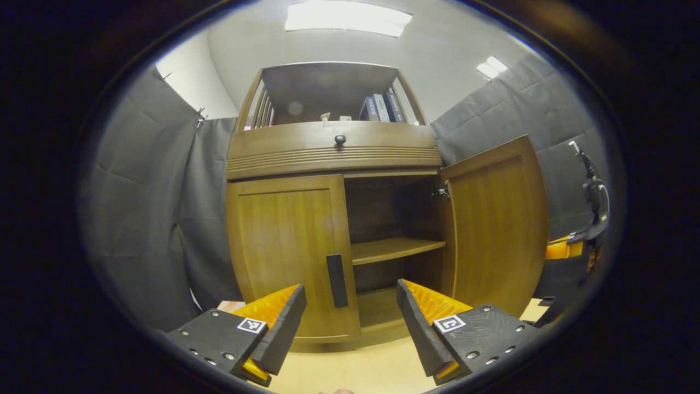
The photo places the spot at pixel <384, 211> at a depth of 80.3cm.
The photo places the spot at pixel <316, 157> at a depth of 40.6cm.
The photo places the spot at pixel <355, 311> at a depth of 38.7cm.
